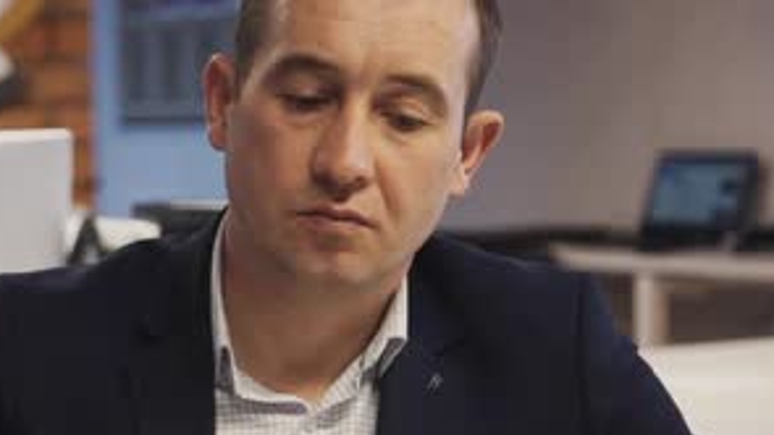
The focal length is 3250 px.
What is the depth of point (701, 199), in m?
5.959
